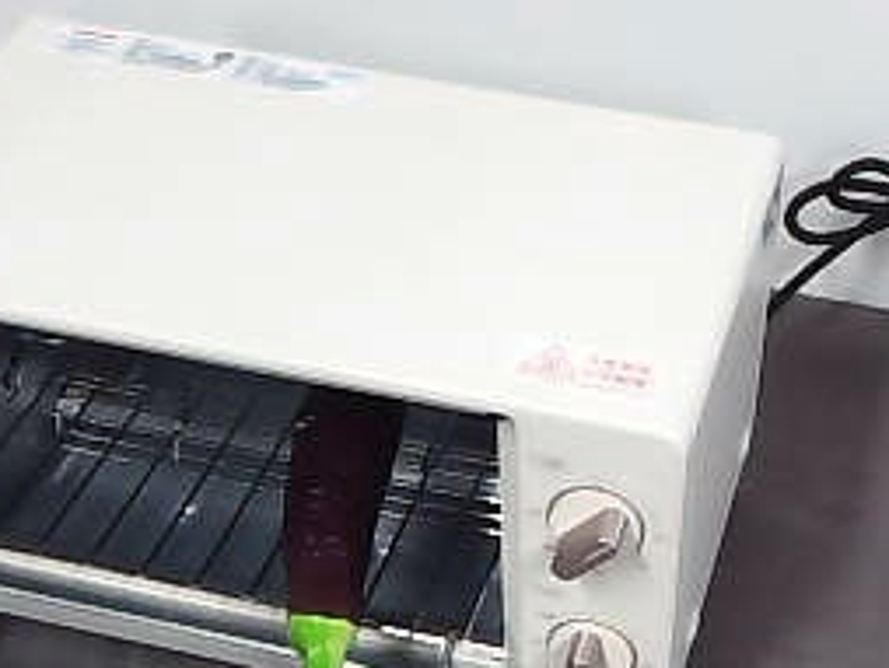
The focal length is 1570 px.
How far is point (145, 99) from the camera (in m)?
0.698
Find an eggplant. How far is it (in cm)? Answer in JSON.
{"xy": [348, 431], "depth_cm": 66.7}
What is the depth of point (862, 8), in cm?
82.9
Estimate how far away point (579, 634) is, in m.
0.631
